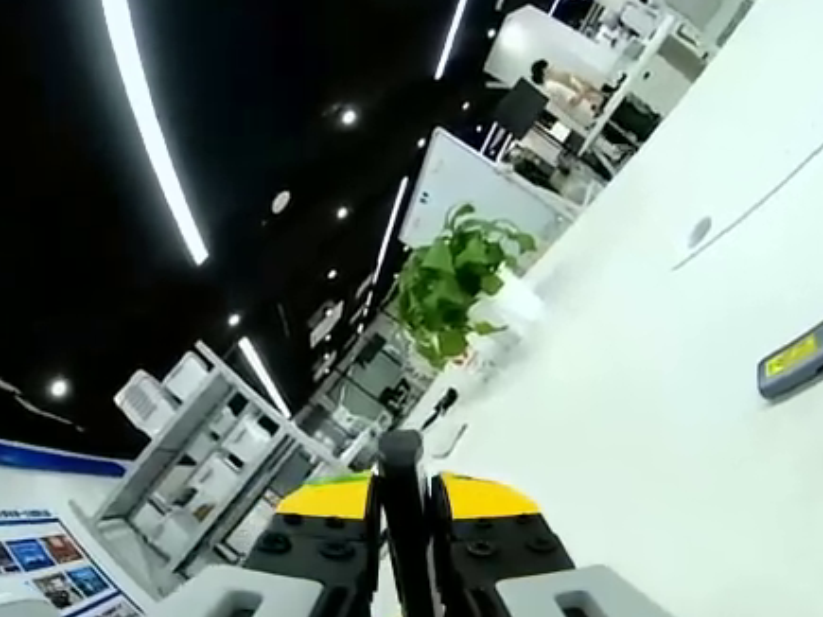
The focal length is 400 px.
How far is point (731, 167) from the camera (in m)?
0.309
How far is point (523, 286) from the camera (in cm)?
84.0
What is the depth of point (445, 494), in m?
0.092
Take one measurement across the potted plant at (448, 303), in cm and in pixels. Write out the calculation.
Actual size: about 32.0 cm
Endpoints: (424, 356), (488, 221)
Size in the image = sqrt((488 - 424)^2 + (356 - 221)^2) = 149 px
